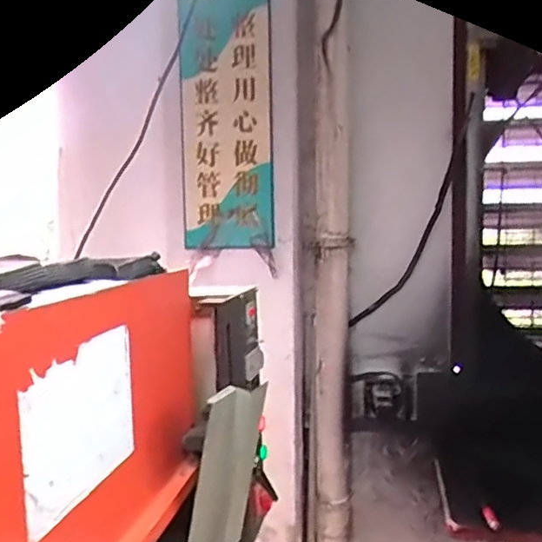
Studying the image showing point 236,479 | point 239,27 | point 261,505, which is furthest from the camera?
point 239,27

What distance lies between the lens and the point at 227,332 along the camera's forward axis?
107.7 centimetres

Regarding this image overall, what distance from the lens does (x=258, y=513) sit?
121.9 centimetres

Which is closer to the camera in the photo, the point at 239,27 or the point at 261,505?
the point at 261,505

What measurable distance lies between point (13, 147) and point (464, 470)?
5.754 feet

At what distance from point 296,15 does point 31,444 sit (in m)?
1.349

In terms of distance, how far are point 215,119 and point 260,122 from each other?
132mm

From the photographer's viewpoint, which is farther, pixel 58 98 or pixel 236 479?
pixel 58 98

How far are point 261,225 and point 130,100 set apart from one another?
1.773ft

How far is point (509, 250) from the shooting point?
6.428 feet

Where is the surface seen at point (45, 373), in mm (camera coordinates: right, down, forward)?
(-218, 100, 608)

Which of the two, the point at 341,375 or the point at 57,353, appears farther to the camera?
the point at 341,375

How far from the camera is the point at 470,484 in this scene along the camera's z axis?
1.670 meters

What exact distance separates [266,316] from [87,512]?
108.7 cm

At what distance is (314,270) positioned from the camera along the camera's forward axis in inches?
75.38

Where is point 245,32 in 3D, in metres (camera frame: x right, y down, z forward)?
(-0.067, -0.625, 1.646)

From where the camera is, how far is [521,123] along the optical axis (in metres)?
1.514

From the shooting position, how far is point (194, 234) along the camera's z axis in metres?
1.884

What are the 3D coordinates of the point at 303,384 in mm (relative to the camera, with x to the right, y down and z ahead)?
(107, 373, 2047)

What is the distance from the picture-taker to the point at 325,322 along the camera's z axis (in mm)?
1965

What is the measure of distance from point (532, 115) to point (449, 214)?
0.399m

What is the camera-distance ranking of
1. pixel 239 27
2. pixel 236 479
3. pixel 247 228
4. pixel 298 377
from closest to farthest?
pixel 236 479 < pixel 239 27 < pixel 247 228 < pixel 298 377

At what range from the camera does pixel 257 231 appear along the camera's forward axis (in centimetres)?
182.5
